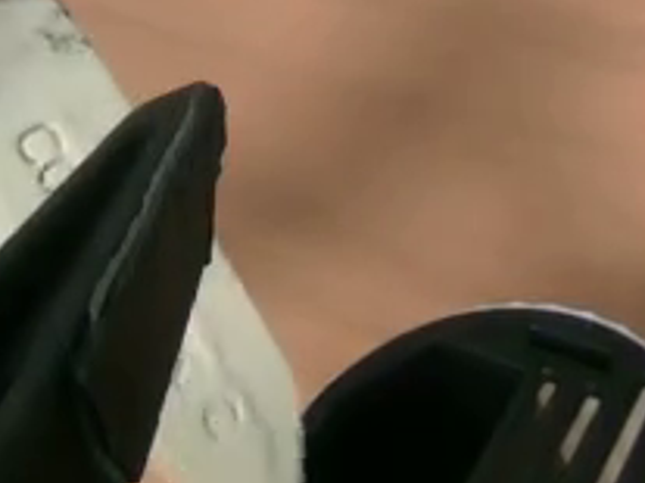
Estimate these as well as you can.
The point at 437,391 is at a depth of 0.327 m.
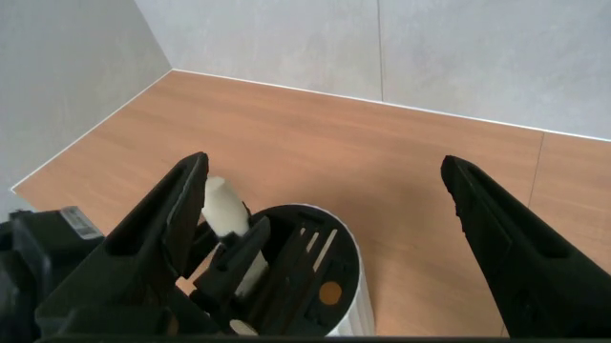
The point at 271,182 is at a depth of 0.644 m.
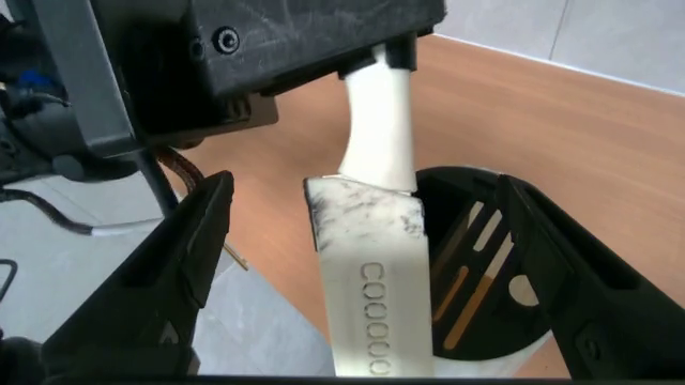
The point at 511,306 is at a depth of 0.207 m.
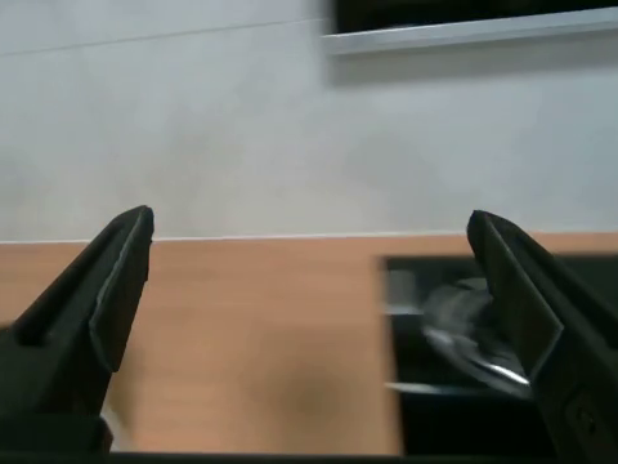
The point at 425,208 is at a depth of 0.862 m.
